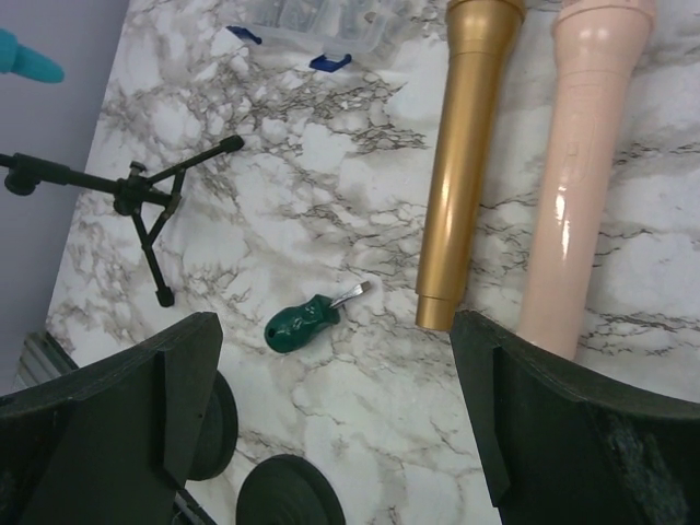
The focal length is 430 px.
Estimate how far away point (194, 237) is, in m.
0.462
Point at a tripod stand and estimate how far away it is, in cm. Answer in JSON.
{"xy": [135, 190], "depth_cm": 43.1}
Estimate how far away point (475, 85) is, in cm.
26.1
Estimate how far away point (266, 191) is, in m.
0.405
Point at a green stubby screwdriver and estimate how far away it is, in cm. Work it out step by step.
Pixel: (295, 325)
Edges: (266, 341), (367, 290)
Size in the image = sqrt((367 - 266)^2 + (341 - 290)^2) = 113 px
Real size ≈ 8.9 cm
Depth = focal length * real size / size in the image = 430 * 8.9 / 113 = 33.9 cm
